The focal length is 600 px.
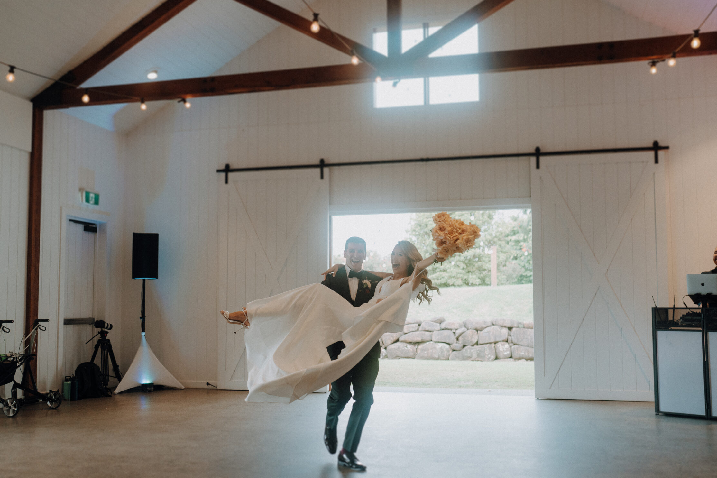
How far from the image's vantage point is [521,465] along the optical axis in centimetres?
427

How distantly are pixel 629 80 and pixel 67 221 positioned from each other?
7411mm

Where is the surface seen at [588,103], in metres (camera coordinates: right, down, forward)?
(2.91, -1.71, 7.67)

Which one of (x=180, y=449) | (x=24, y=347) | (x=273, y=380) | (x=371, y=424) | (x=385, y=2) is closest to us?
(x=273, y=380)

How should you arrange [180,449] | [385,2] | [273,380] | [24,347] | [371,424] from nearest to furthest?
[273,380], [180,449], [371,424], [24,347], [385,2]

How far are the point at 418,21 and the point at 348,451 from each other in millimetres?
6088

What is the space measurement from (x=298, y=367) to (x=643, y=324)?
502 cm

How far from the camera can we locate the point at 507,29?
7.96 m

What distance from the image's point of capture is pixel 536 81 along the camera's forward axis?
7.81 metres

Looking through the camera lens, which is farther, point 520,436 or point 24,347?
point 24,347

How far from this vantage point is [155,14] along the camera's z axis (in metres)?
7.11

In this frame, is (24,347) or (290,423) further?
(24,347)

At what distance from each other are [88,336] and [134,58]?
382 cm

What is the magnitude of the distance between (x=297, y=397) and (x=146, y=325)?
5313 millimetres

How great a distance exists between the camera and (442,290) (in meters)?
15.8

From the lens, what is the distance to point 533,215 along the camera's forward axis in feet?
24.9

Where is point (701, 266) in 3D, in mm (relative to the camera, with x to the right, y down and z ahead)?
(4071, 331, 7196)

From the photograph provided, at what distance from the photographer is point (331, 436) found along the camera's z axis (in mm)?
4364

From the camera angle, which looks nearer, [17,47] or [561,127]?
[17,47]

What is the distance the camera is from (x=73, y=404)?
693 cm

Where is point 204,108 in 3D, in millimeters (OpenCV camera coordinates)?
(-2226, -1892, 8687)

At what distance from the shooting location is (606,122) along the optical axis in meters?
7.61

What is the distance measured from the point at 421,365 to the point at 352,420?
28.4ft
